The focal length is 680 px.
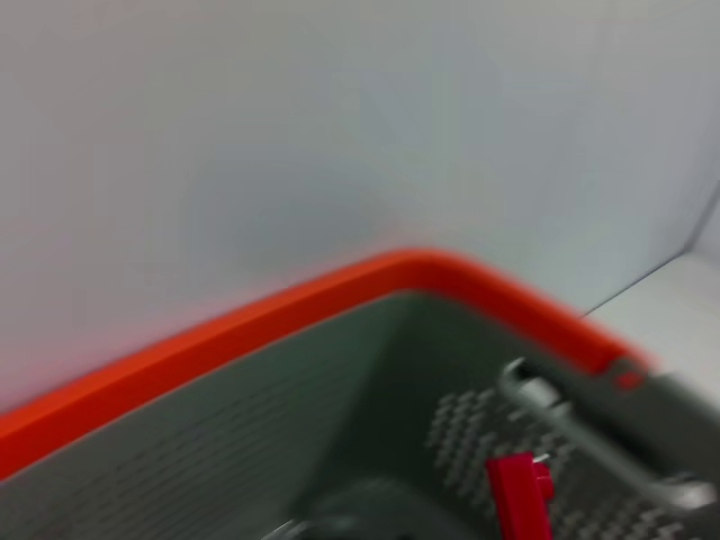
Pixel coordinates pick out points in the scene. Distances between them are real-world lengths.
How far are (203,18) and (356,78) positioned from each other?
77 mm

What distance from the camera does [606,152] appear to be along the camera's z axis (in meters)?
0.489

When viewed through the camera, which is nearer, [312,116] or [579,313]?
[312,116]

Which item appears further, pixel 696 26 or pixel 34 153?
pixel 696 26

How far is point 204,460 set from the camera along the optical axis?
1.098 feet

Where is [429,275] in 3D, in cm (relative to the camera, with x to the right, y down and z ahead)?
(4.1, 0.0, 36.7)

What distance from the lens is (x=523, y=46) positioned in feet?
1.146

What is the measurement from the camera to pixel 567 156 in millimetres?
451

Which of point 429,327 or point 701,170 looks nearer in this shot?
point 429,327

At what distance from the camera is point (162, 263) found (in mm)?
268

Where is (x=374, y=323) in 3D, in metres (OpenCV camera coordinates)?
(0.012, 0.027, 0.372)

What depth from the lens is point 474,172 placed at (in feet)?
1.255

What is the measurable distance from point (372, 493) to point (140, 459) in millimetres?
199

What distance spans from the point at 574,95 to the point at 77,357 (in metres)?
0.312

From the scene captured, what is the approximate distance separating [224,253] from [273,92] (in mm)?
70

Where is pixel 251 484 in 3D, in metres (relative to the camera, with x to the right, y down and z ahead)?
(-0.056, 0.116, 0.381)

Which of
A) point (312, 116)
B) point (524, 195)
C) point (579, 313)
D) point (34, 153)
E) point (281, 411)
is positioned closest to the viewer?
point (34, 153)

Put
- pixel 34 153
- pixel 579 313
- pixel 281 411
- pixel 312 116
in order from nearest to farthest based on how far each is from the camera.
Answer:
pixel 34 153 → pixel 312 116 → pixel 281 411 → pixel 579 313

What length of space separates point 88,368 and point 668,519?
27.9 centimetres

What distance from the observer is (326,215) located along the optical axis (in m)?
0.318

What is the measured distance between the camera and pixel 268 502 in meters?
0.406

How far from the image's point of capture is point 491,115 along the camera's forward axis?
36.3 centimetres

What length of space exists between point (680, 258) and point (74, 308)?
26.80 inches
